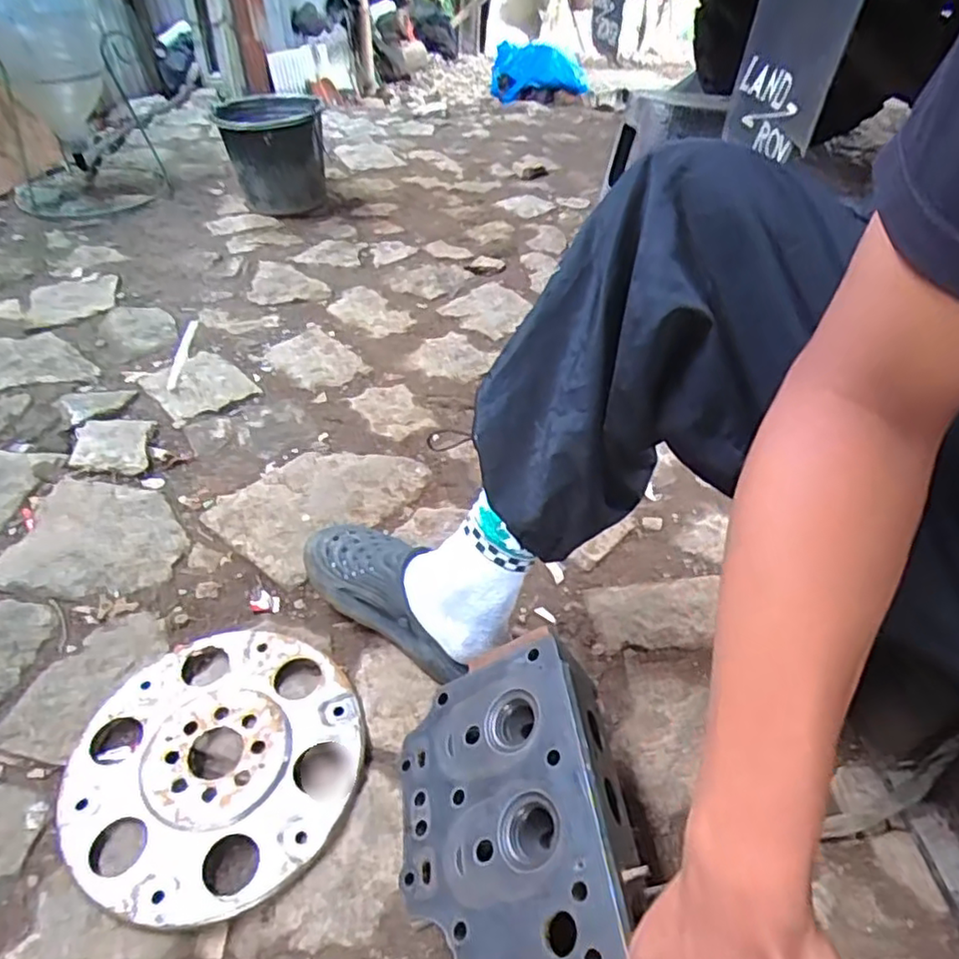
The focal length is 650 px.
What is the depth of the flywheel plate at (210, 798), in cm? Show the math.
Opposite edges: (61, 780), (360, 778)
Physical size ≈ 28.4 cm
Size in pixels = √((360 - 61)² + (780 - 778)²) = 299 px
Distance = focal length · physical size / size in pixels = 650 · 28.4 / 299 = 61.7 cm
